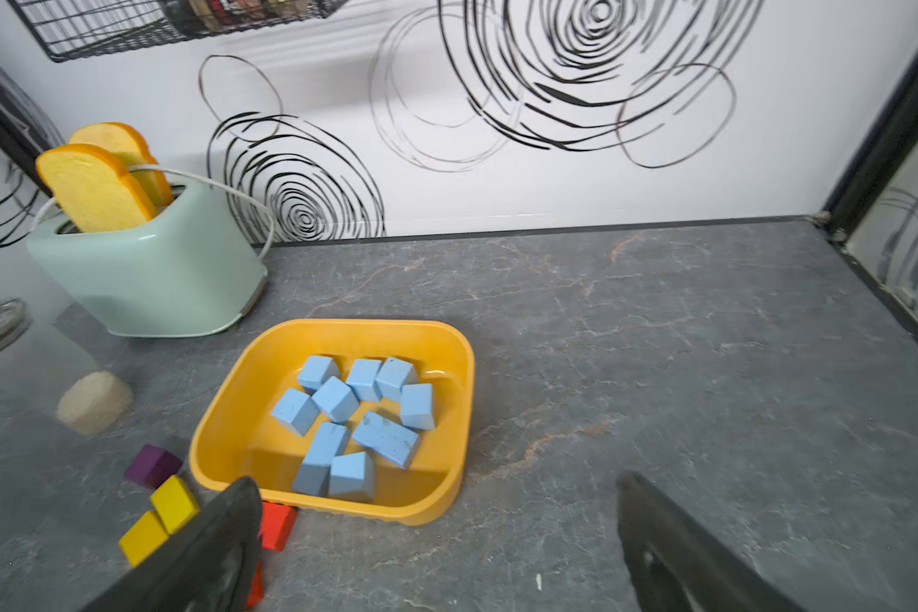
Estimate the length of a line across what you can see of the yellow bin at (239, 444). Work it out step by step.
Actual size ≈ 17.1 cm
Opposite edges: (318, 509), (350, 320)
Apparent size = √((350 - 318)² + (509 - 320)²) = 192 px
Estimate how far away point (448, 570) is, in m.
0.28
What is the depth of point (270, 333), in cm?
40.3
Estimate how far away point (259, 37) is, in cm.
47.2
